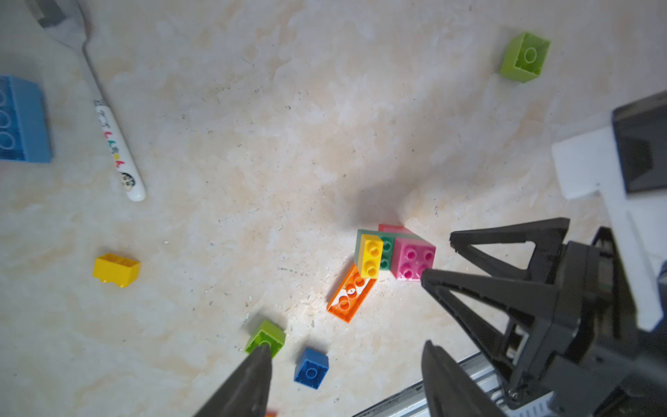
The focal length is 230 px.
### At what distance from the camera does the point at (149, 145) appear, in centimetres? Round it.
About 23 cm from the camera.

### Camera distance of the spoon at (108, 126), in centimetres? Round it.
The depth is 21 cm.

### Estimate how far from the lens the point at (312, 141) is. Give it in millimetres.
That's 243 mm.

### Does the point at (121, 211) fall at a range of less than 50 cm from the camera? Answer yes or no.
Yes

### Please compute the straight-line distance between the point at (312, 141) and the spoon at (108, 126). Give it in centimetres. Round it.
Best guess: 19 cm.

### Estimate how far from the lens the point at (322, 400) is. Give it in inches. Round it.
It's 12 in away.

